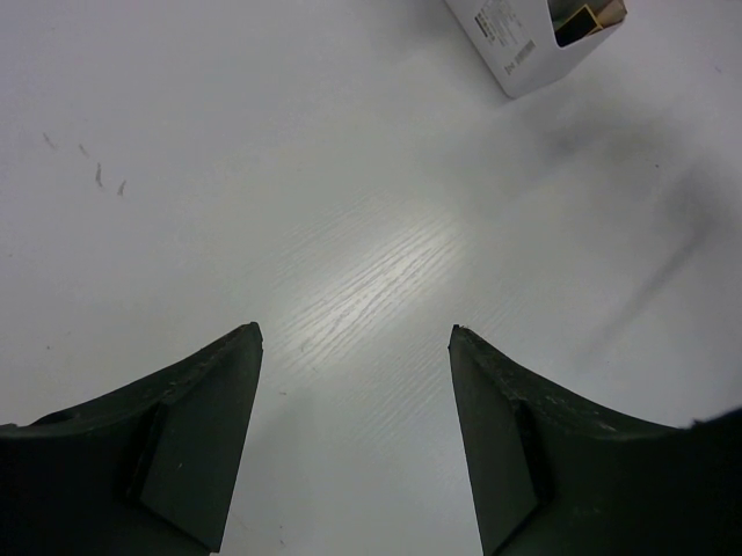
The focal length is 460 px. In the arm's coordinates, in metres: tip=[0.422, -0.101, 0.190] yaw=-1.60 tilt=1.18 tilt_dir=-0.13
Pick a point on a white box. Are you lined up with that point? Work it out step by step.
White box: pixel (511, 31)
Going straight down, the gripper lands at: (305, 378)
Error right in the picture ≈ 0.162 m
Error up in the picture ≈ 0.294 m
Picture right, in the arm's axes = (cos(yaw), sin(yaw)) = (cos(-1.60), sin(-1.60)) = (-0.029, -1.000)
Picture up, in the arm's axes = (-sin(yaw), cos(yaw)) = (1.000, -0.029)
Move = error right × picture right + error up × picture up = 0.162 × (-0.029, -1.000) + 0.294 × (1.000, -0.029) = (0.289, -0.171) m
Goal = tip + move = (0.422, -0.101) + (0.289, -0.171) = (0.711, -0.272) m
Distance to move = √(0.289² + (-0.171)²) = 0.336 m
Lined up (within 0.02 m)? 0.336 ≥ 0.02, so no
